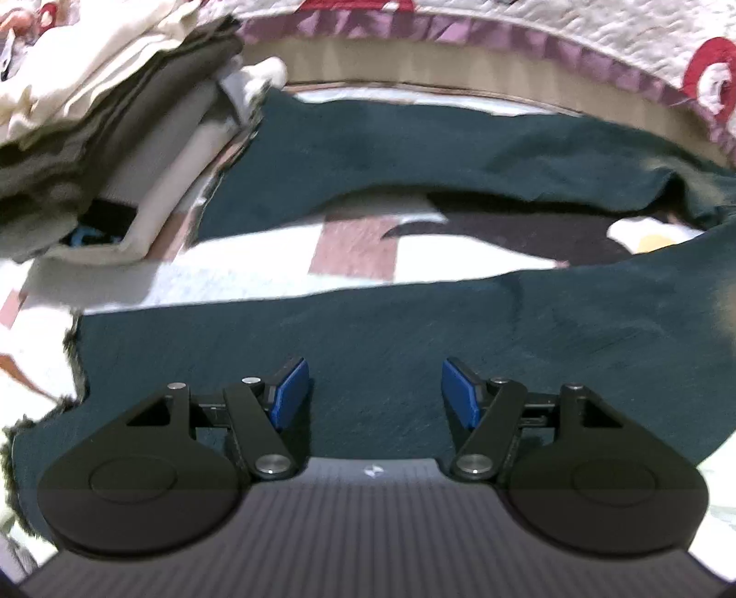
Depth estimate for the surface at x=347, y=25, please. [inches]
15.5
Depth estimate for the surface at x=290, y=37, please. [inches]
16.8
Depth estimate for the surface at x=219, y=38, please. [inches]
11.9
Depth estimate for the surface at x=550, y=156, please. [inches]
13.4
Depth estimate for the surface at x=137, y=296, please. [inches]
10.1
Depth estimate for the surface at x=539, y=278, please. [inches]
9.0
